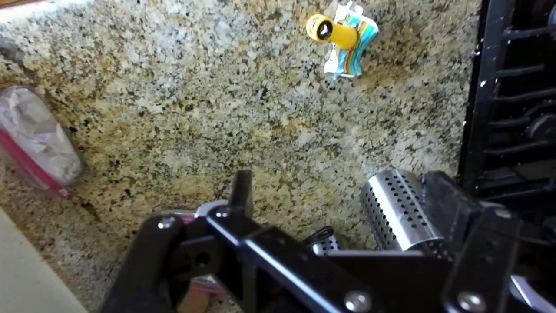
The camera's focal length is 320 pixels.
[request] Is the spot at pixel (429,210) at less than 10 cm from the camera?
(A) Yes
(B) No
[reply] (B)
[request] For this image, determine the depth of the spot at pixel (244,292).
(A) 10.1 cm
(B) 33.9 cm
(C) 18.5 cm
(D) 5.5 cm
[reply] (A)
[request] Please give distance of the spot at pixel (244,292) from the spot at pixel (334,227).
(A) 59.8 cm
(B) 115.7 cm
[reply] (A)
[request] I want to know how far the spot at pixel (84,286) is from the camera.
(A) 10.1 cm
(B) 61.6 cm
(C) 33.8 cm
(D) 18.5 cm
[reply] (B)
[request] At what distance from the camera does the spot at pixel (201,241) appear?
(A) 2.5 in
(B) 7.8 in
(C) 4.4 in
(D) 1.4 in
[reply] (C)
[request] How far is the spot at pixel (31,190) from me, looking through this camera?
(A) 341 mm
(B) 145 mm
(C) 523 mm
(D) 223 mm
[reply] (C)
